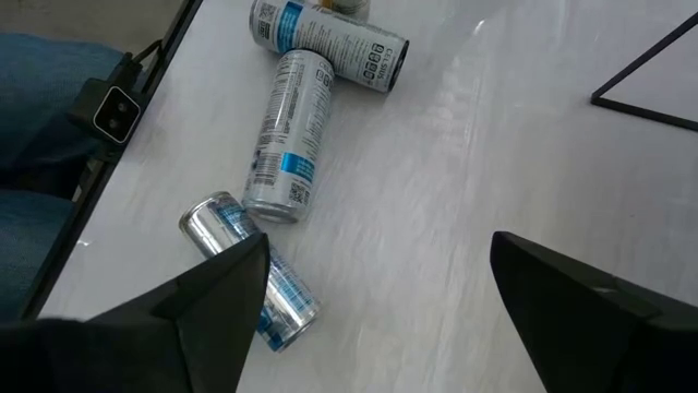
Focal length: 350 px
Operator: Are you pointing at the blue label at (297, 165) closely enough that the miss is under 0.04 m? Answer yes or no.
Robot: No
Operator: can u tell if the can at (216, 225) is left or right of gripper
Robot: left
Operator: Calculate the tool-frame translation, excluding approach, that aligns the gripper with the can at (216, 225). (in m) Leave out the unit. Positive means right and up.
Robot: [-0.119, -0.072]
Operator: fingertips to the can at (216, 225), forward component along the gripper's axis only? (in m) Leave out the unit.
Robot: 0.174
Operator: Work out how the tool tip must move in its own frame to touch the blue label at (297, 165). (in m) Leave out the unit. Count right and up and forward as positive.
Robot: [-0.051, -0.026, 0.198]
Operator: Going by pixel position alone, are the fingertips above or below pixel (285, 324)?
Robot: Above
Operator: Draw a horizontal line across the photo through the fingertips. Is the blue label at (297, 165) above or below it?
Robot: Above
